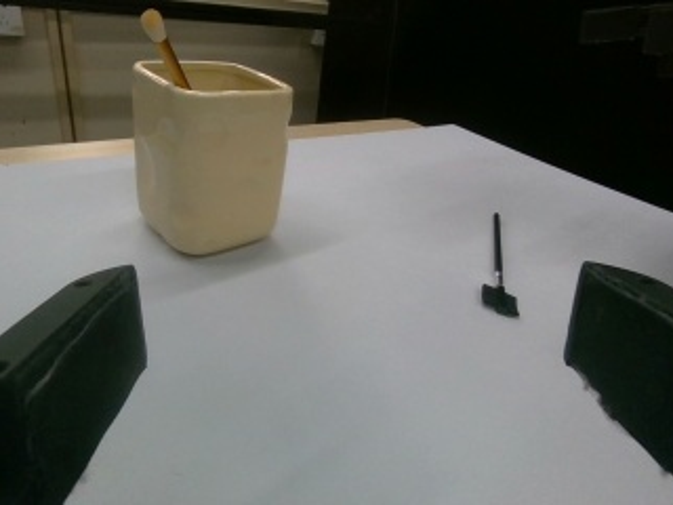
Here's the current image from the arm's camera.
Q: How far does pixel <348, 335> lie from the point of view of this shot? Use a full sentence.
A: Relative to the camera, pixel <348, 335> sits at a depth of 27 centimeters.
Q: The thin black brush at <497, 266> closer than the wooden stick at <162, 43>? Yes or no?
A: No.
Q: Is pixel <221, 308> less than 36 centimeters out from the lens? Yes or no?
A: Yes.
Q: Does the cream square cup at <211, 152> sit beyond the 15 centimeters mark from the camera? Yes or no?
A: Yes.
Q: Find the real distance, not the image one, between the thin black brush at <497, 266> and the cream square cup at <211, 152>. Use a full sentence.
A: The cream square cup at <211, 152> lies at a distance from the thin black brush at <497, 266> of about 23 centimeters.
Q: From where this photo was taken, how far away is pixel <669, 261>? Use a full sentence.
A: Seen from the camera, pixel <669, 261> lies at a depth of 43 centimeters.
